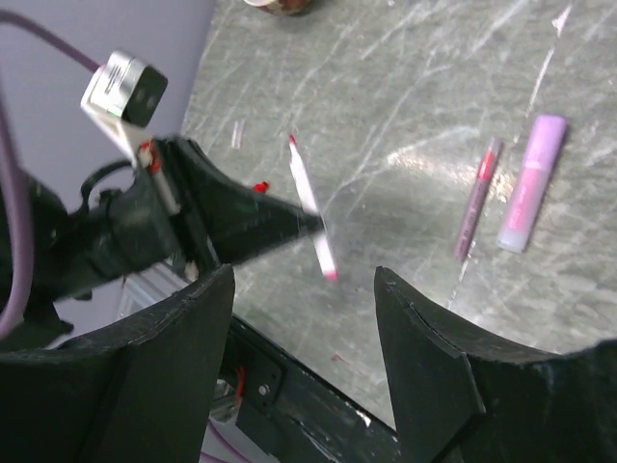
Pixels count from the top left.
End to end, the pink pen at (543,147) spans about 117 millimetres.
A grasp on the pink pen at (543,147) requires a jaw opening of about 23 millimetres.
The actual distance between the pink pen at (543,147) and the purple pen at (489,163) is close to 45 millimetres.
